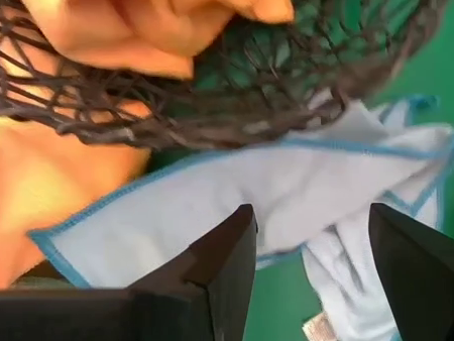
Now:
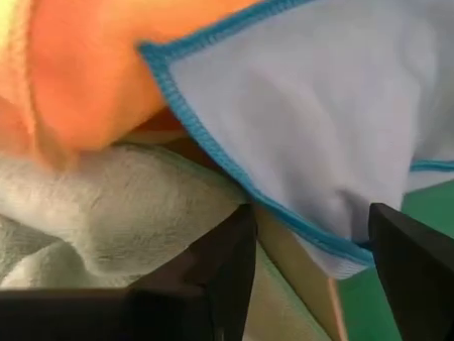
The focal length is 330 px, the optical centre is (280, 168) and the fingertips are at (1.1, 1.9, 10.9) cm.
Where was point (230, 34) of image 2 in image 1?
[93, 213]
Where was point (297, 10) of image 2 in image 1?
[142, 189]
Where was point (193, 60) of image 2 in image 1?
[67, 233]
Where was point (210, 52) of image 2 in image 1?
[79, 226]
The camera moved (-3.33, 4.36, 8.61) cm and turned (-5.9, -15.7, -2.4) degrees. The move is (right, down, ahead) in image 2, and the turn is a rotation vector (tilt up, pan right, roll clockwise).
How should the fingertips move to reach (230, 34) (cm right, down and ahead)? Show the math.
Same point in image 1: (93, 213)
Lens distortion: small
Corrected for the turn = (93, 213) rotated by (5.9, 15.7, 2.4) degrees = (199, 170)
Shift in y = 170 - 34 = 136 px
Pixels from centre = 170 - 168 = 2 px
Depth = (focal length * move down - pixels from centre * move ahead) / shift = (330 * 4.36 - 2 * 8.61) / 136 = (1438.8 - 17.22) / 136 = 1421.58 / 136 = 10.5 cm
Right of the camera = (x - centre x) * depth / focal length = (230 - 280) * 10.5 / 330 = -1.6 cm
Down from the camera = (y - centre y) * depth / focal length = (34 - 168) * 10.5 / 330 = -4.3 cm
Offset = (right, down, depth) - fingertips = (-1.6, -4.3, 10.5) - (1.1, 1.9, 10.9) = (-2.7, -6.2, -0.4) cm
Is that point where the fingertips would close? no
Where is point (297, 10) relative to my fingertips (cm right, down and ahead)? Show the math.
Same point in image 1: (142, 189)
Lens distortion: small
Corrected for the turn = (142, 189) rotated by (5.9, 15.7, 2.4) degrees = (240, 151)
Shift in y = 151 - 10 = 141 px
Pixels from centre = 151 - 168 = -17 px
Depth = (focal length * move down - pixels from centre * move ahead) / shift = (330 * 4.36 - (-17) * 8.61) / 141 = (1438.8 - (-146.37)) / 141 = 1585.17 / 141 = 11.2 cm
Right of the camera = (x - centre x) * depth / focal length = (297 - 280) * 11.2 / 330 = 0.6 cm
Down from the camera = (y - centre y) * depth / focal length = (10 - 168) * 11.2 / 330 = -5.4 cm
Offset = (right, down, depth) - fingertips = (0.6, -5.4, 11.2) - (1.1, 1.9, 10.9) = (-0.5, -7.3, 0.3) cm
Is that point where the fingertips would close? no
